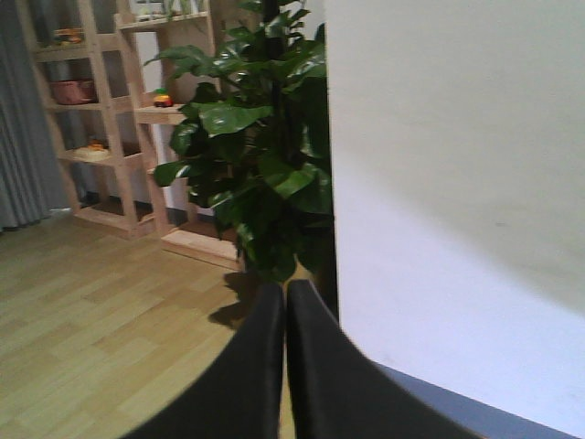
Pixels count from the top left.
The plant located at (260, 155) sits 1.62 m from the camera.
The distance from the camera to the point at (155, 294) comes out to 2.20 m.
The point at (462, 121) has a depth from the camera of 1.01 m.
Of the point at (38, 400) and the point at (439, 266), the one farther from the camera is the point at (38, 400).
